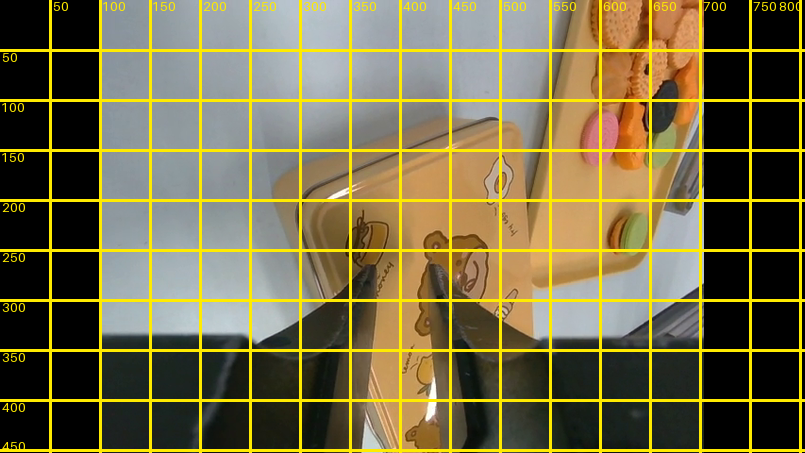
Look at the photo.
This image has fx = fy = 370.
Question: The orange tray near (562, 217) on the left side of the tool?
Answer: Nope.

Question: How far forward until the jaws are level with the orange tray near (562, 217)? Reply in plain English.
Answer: The orange tray near (562, 217) is 12 cm ahead.

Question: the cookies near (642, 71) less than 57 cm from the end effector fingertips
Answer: Yep.

